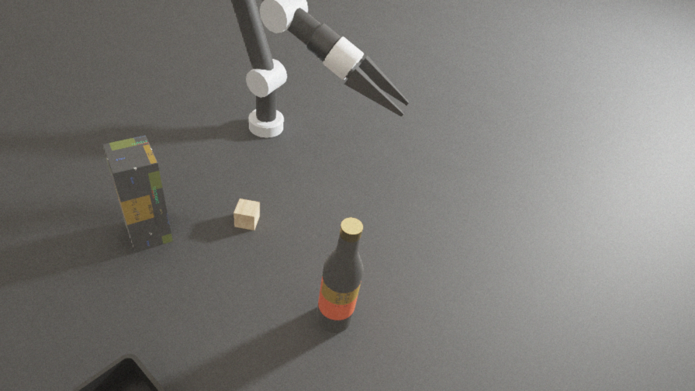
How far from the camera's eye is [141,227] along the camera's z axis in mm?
828

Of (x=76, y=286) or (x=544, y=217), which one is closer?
(x=76, y=286)

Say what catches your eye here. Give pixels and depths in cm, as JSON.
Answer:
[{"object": "box", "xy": [139, 192], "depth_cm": 77.6}, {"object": "cube", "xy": [247, 214], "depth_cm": 90.6}, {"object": "bottle", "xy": [341, 279], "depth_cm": 69.9}]

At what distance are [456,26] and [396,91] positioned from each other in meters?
0.90

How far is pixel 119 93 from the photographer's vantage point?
1.19 metres

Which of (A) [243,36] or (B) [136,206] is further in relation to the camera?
(A) [243,36]

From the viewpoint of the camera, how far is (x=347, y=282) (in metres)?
0.70

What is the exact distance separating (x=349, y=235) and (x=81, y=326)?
1.484ft

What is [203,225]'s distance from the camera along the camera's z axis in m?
0.93

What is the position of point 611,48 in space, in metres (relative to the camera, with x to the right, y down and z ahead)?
(0.945, -0.526, 1.739)

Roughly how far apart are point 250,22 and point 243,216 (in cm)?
39.3

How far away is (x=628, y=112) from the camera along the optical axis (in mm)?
1432

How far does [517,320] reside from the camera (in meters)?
0.86

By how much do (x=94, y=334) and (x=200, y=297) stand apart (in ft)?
0.54

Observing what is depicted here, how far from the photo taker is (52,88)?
45.88 inches

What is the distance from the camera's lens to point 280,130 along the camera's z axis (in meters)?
1.14

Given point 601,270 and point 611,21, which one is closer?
point 601,270

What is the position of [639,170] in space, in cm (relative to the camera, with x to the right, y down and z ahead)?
(74.0, -6.4, 123.0)
